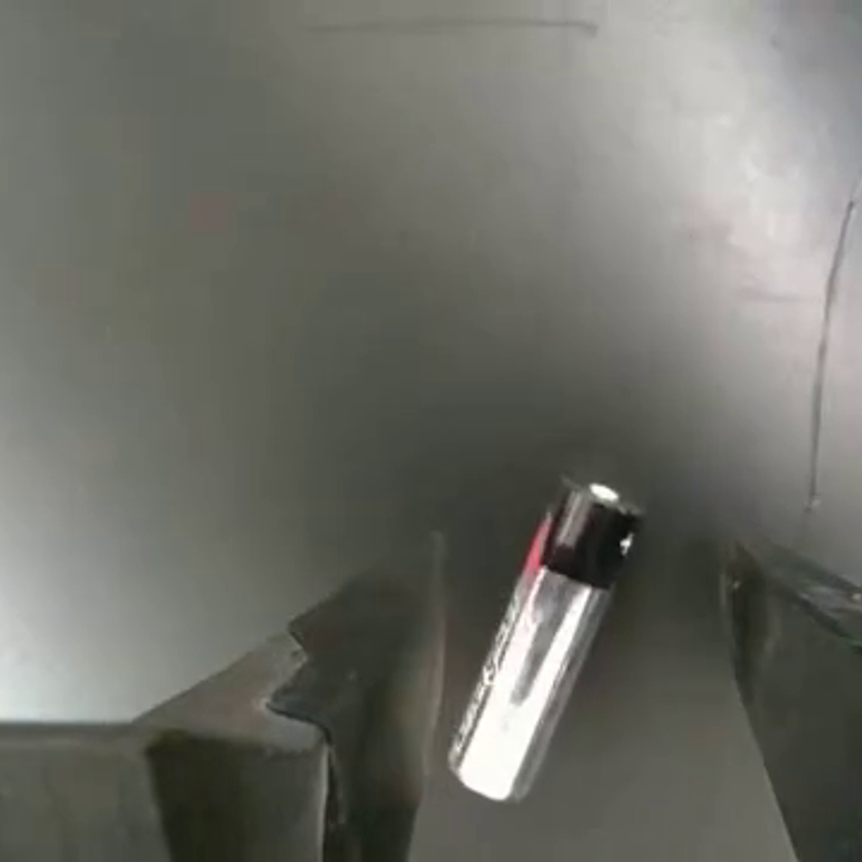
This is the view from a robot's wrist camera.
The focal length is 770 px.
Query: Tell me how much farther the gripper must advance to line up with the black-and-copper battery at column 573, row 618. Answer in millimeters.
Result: 12
